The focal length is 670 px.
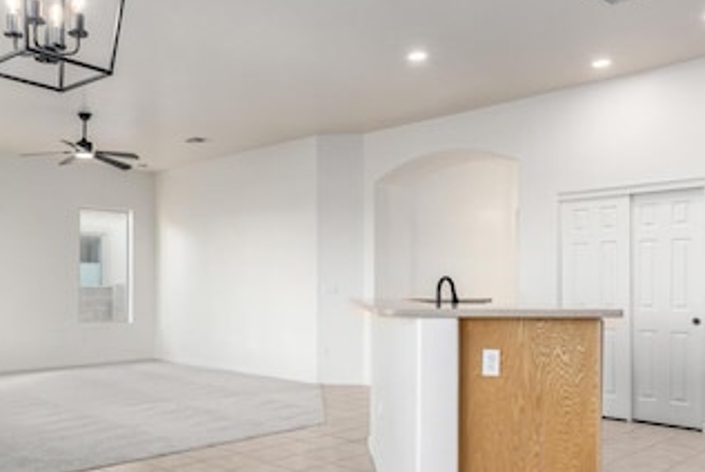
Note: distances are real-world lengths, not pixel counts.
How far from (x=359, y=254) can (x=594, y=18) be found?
419 centimetres

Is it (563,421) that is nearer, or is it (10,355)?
(563,421)

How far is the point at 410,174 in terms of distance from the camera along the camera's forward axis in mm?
8682

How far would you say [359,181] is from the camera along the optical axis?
28.4ft

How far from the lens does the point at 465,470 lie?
316 cm

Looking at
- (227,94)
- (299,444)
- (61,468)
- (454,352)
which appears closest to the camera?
(454,352)

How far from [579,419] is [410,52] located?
3.50 meters

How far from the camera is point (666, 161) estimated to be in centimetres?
621

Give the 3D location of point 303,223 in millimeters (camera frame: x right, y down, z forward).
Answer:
(-668, -143, 8695)

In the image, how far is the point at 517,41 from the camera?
5563 millimetres

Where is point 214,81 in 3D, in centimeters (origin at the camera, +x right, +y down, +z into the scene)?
(-132, -144, 632)

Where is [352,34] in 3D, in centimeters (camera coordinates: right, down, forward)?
(-3, -152, 531)

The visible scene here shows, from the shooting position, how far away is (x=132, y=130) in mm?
8067

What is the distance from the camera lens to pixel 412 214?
894 centimetres

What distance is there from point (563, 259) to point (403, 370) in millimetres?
3820

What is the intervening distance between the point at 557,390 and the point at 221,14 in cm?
337

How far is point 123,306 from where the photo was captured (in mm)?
10480

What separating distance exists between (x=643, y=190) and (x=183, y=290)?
262 inches

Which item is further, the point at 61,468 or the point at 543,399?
the point at 61,468

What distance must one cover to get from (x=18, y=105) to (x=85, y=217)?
365 centimetres

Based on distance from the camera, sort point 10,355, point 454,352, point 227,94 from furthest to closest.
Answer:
point 10,355, point 227,94, point 454,352

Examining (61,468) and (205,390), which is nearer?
(61,468)

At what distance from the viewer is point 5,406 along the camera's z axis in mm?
6318
